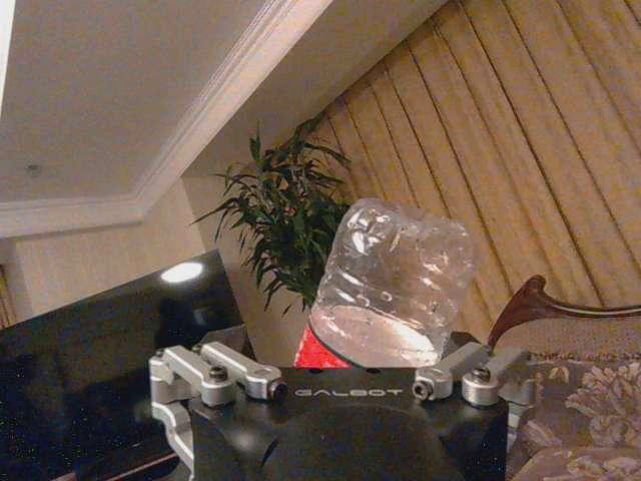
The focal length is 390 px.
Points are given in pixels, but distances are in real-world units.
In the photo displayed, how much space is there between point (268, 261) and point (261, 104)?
0.913m

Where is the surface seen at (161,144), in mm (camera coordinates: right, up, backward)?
(-998, 634, -2523)

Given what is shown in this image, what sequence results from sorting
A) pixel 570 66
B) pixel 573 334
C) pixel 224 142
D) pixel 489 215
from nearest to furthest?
1. pixel 573 334
2. pixel 570 66
3. pixel 489 215
4. pixel 224 142

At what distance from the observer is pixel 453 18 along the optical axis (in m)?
2.085

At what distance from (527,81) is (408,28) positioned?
71.2cm

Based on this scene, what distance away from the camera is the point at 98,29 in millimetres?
1513

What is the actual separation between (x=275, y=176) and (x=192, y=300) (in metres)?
0.900

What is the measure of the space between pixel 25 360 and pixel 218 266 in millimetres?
1123

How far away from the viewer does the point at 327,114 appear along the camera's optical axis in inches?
109.22

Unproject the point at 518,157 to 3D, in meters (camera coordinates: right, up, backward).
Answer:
(1.020, 0.429, -1.965)

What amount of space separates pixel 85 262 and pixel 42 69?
58.86 inches

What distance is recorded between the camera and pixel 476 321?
227.3 cm

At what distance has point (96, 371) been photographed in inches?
86.18

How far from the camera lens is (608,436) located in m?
1.143

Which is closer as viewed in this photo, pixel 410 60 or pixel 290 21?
pixel 290 21

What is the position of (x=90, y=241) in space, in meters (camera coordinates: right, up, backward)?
(-1.622, 0.013, -2.800)

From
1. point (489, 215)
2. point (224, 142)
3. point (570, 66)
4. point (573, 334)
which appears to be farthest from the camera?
point (224, 142)

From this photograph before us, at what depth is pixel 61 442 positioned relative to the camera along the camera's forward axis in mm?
1975

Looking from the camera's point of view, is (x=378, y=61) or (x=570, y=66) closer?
(x=570, y=66)

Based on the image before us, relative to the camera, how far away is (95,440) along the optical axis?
2043mm

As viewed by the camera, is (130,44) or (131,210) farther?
(131,210)

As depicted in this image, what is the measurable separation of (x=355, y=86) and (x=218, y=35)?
1.045 metres

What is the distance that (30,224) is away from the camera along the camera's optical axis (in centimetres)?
255.1
